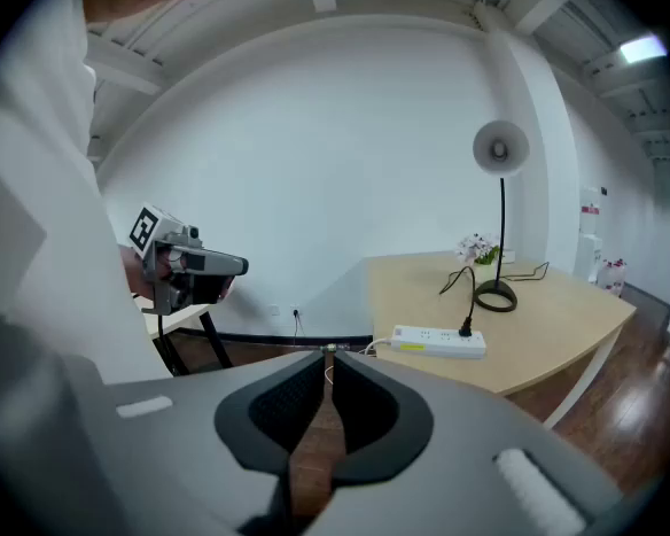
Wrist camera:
[request] depth from camera for the point at [201, 234]
Measure in centimeters.
[reply] 119.7 centimeters or so.
[request] I need to know which is nearer the camera, the point at [425, 381] or the point at [387, 352].
[reply] It's the point at [425, 381].
[request] Work out how far the point at [313, 194] is from the camera's viewpoint. Measure in centimeters.
[reply] About 104.0 centimeters from the camera.
